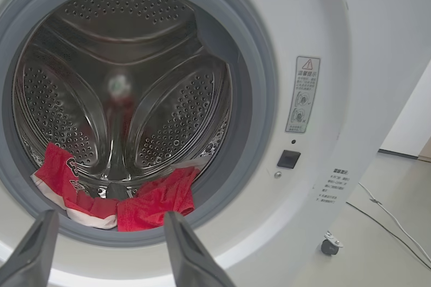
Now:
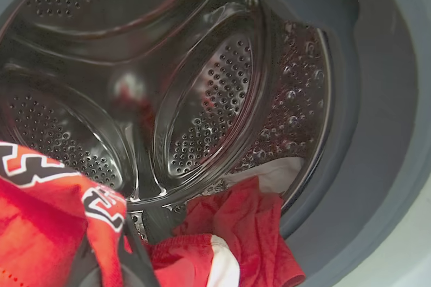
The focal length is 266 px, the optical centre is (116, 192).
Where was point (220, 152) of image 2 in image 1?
[177, 156]
